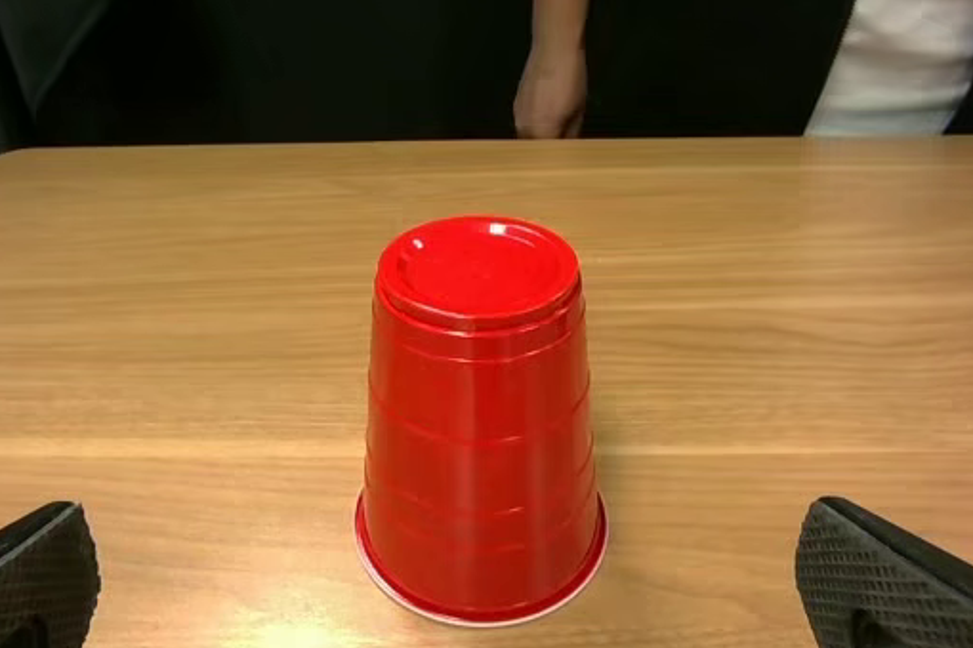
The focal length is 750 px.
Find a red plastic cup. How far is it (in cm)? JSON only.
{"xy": [481, 521], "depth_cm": 23.5}
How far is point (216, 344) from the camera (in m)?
0.390
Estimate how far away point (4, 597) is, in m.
0.066
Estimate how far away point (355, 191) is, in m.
0.541
